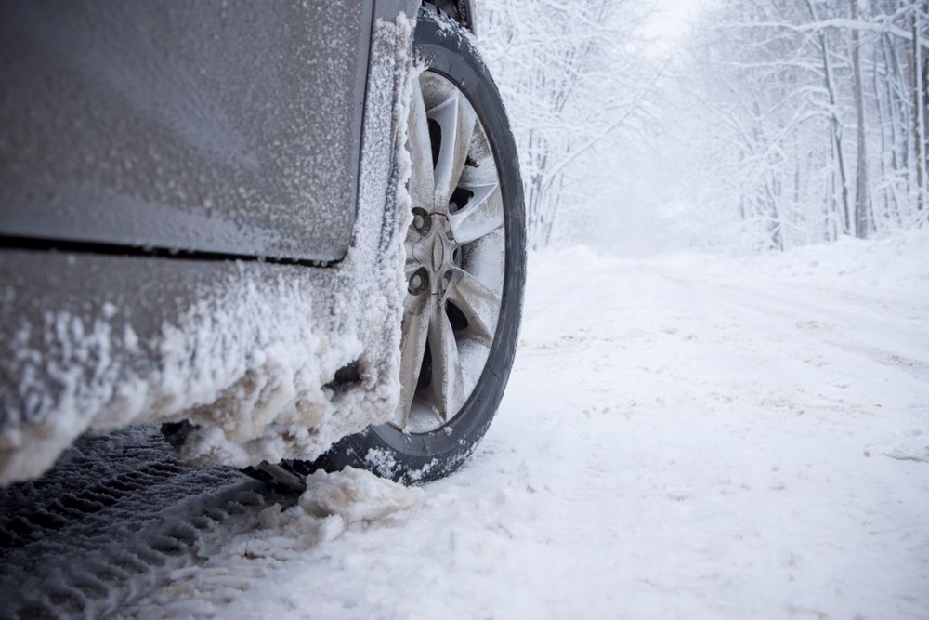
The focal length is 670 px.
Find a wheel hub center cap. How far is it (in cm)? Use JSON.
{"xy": [436, 250], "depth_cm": 95.8}
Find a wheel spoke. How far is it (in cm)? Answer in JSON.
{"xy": [420, 151], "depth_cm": 90.1}
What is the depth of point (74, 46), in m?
0.433
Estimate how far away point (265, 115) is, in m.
0.556
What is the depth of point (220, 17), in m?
0.514
